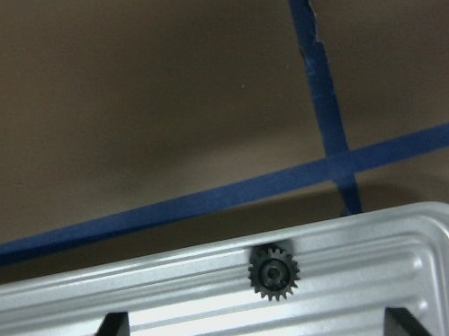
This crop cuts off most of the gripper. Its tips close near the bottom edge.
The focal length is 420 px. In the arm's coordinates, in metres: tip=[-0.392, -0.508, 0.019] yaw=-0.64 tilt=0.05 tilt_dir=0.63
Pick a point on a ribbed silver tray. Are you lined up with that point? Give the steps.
Ribbed silver tray: at (203, 322)
Spot straight below the gripper: (249, 296)
Offset right in the image ≈ -0.020 m
Offset up in the image ≈ -0.011 m
Image right, in the arm's axes = (cos(yaw), sin(yaw)) = (cos(-0.64), sin(-0.64)) = (0.802, -0.597)
Image up, in the arm's axes = (-sin(yaw), cos(yaw)) = (0.597, 0.802)
Move = offset right * image right + offset up * image up = -0.020 * (0.802, -0.597) + (-0.011) * (0.597, 0.802) = (-0.023, 0.003) m
Target = tip + move = (-0.392, -0.508) + (-0.023, 0.003) = (-0.415, -0.505) m
Distance to move = sqrt((-0.023)^2 + 0.003^2) = 0.023 m
Lined up (within 0.02 m)? 0.023 >= 0.02, so no
